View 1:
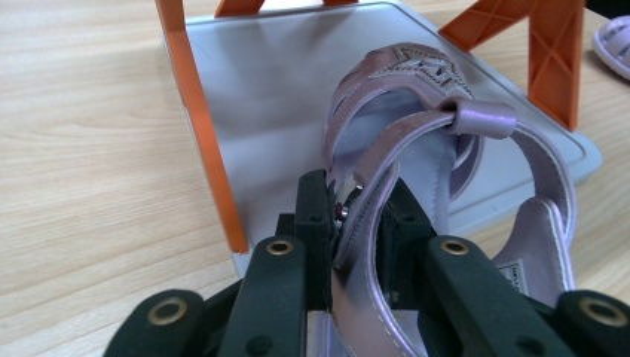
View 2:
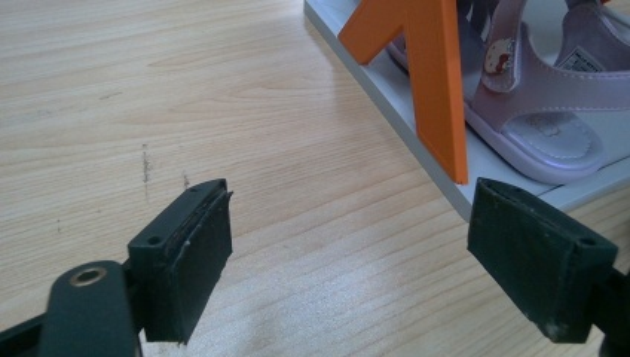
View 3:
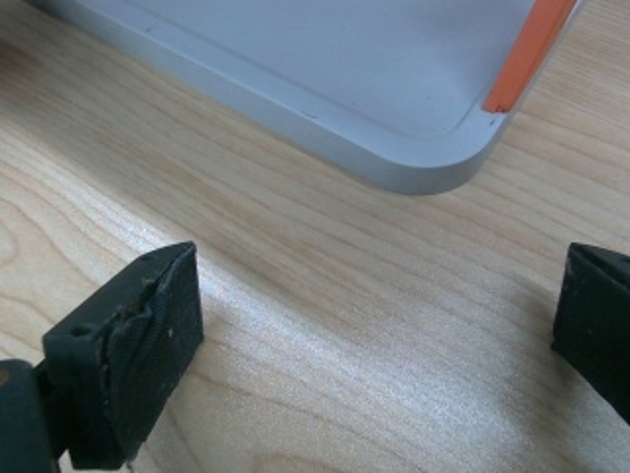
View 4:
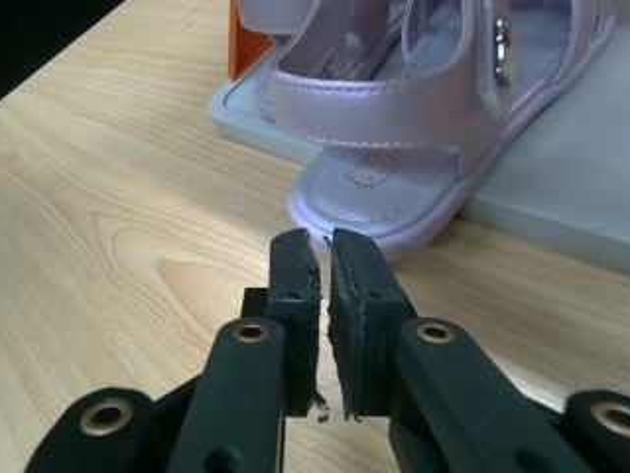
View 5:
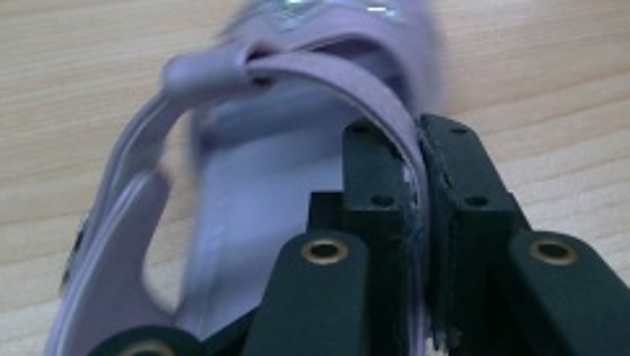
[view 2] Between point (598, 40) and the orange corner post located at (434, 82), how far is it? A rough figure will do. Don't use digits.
nine centimetres
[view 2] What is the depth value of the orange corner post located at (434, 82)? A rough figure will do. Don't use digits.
fifteen centimetres
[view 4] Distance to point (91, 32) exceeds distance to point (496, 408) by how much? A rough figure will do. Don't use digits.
thirty-eight centimetres
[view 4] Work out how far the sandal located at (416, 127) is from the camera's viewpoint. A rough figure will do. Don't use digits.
twelve centimetres
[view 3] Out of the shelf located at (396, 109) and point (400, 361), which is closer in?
point (400, 361)
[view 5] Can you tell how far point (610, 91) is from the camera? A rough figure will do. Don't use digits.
eighteen centimetres
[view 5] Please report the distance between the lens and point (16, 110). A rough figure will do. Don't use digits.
twenty centimetres
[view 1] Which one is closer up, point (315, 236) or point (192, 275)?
point (315, 236)
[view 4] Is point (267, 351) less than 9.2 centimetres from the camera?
yes
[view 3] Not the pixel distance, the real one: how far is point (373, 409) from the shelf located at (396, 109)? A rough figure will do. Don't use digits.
eight centimetres
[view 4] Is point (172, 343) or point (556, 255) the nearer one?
point (556, 255)
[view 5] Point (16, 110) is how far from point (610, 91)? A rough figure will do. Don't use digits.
twenty centimetres
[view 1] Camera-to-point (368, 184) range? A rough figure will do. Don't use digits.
eight centimetres
